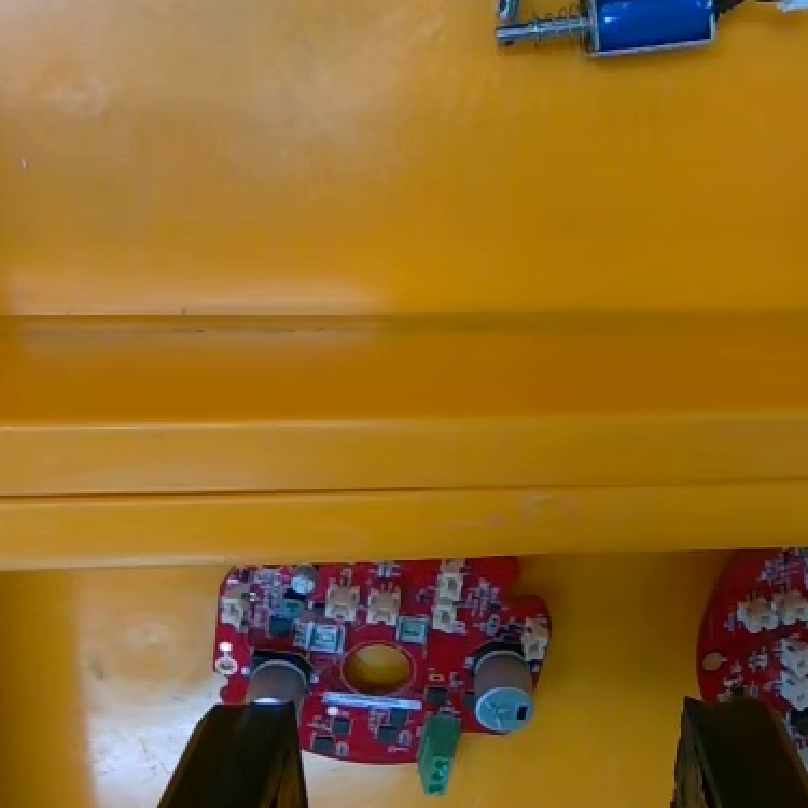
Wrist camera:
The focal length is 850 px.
the silver cylinder seen at [500, 686] grip opening:
1.5 cm
camera-to-silver cylinder seen at [500, 686] distance:
22.5 cm
